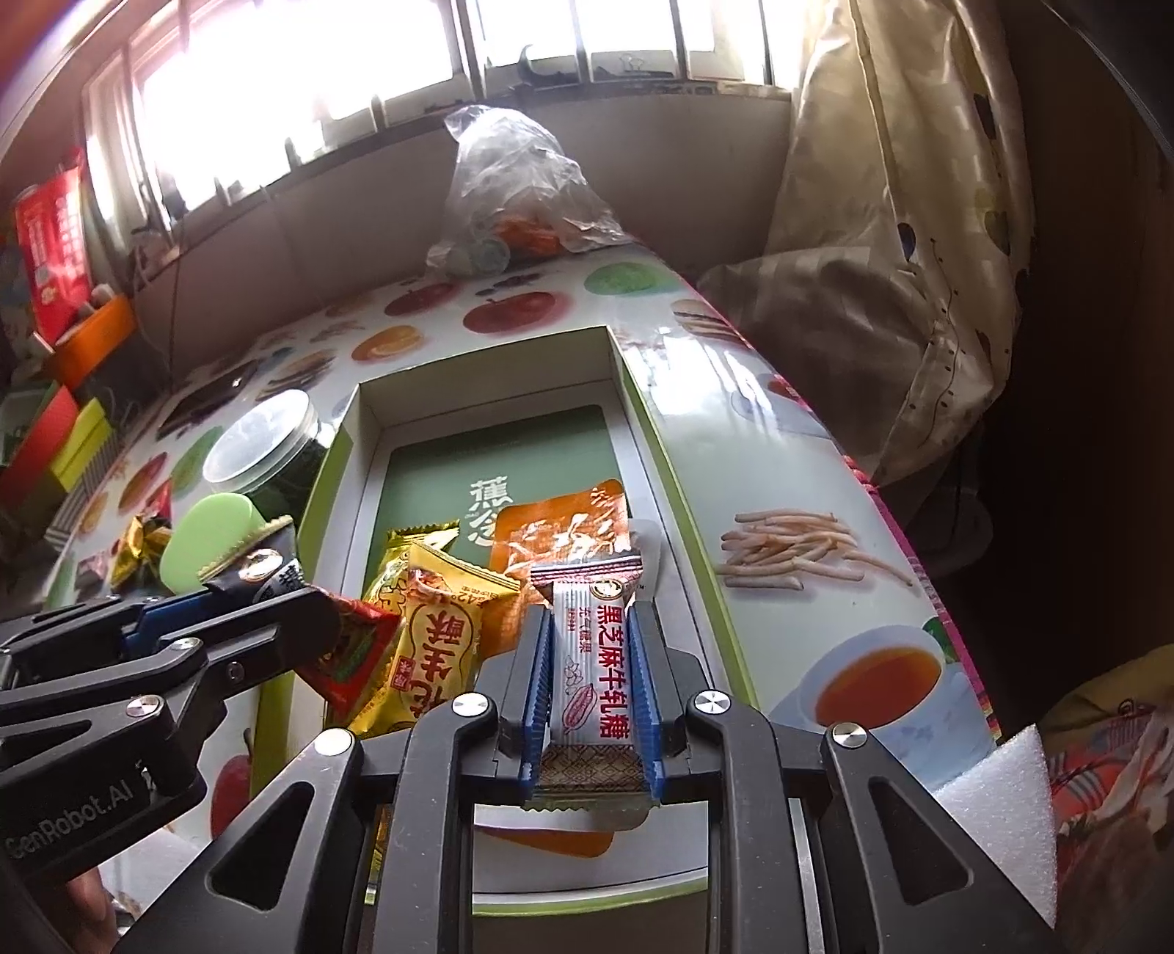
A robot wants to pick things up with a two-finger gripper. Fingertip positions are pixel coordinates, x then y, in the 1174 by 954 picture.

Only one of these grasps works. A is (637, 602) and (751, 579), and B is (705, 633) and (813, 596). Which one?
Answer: A

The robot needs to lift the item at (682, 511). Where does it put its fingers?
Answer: [[637, 517], [700, 503]]

